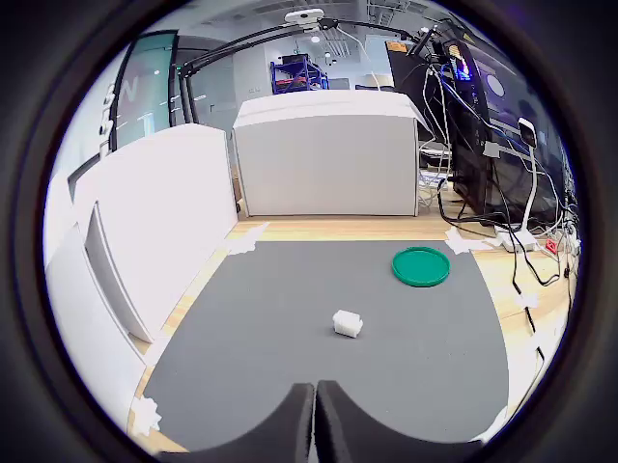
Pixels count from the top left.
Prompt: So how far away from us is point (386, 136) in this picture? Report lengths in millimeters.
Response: 418 mm

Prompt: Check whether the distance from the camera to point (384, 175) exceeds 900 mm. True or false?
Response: False

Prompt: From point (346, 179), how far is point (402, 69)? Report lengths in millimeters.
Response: 412 mm

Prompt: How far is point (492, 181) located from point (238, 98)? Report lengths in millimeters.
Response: 4871 mm

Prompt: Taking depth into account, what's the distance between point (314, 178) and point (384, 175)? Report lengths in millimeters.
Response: 128 mm

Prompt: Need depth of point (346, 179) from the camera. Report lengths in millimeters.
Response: 480 mm

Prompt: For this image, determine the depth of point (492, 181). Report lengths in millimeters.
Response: 374 mm

